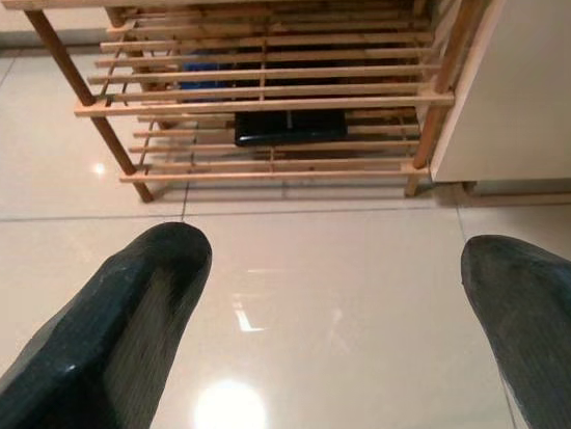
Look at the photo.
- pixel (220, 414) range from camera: 67.5 cm
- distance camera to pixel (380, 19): 77.3 cm
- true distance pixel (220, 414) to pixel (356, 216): 42.7 cm
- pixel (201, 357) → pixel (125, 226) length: 32.3 cm
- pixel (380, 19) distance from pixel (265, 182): 39.2 cm
